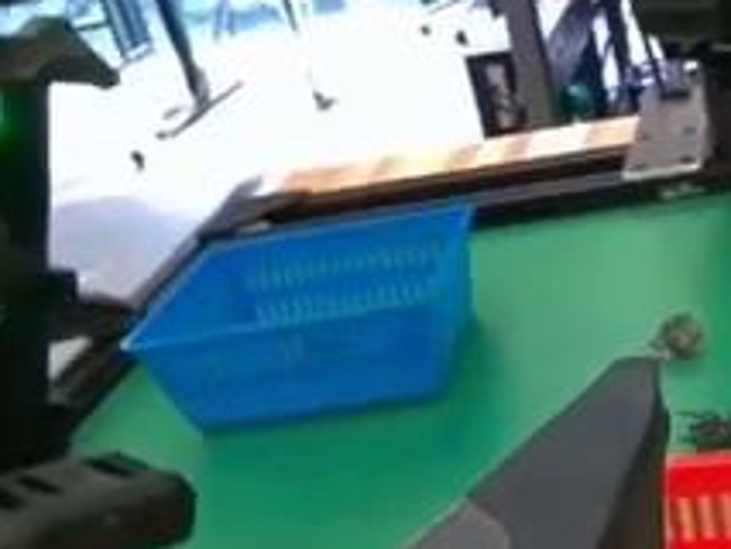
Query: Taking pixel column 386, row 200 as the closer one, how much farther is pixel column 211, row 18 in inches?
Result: 122.1
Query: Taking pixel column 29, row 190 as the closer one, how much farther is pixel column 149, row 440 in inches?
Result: 8.2
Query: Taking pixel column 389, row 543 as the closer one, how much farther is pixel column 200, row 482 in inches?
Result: 3.5
